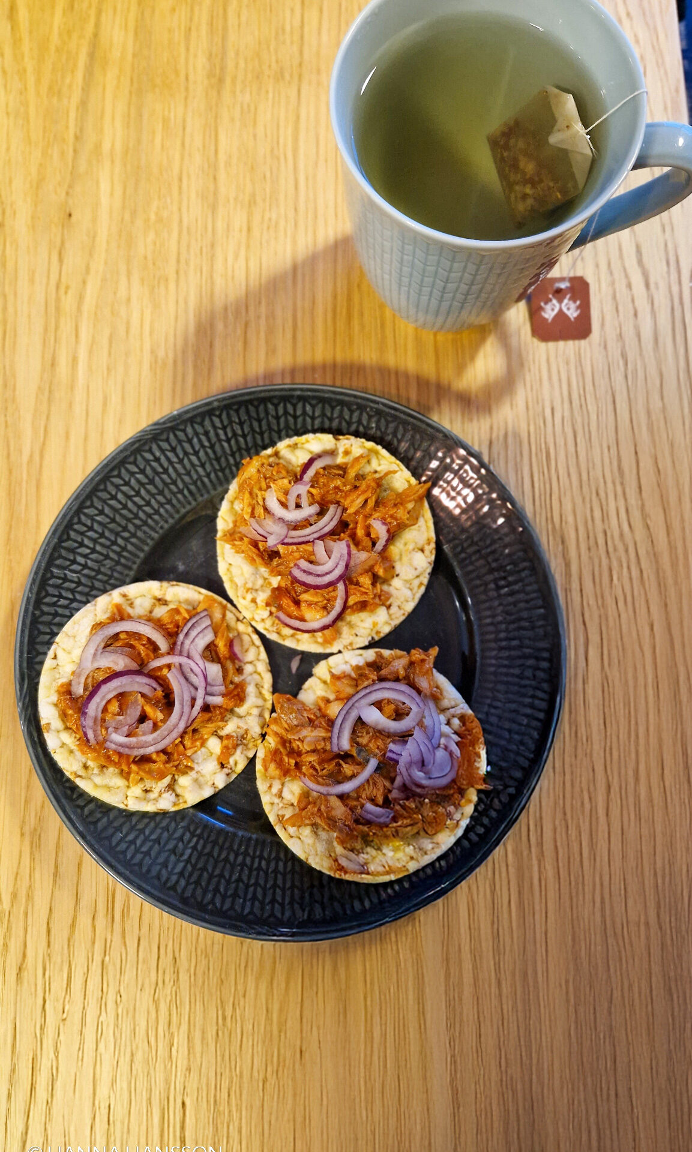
- the round rice cake seen at (211, 749) observed depth (cm): 33.8
- 3D dist the tea bag seen at (541, 155) to the point at (309, 974) (cm): 29.4
- d(the round rice cake seen at (211, 749), the textured black plate seen at (452, 615)) (cm): 10.7
- the tea bag seen at (541, 155) or the textured black plate seen at (452, 615) nearer camera: tea bag
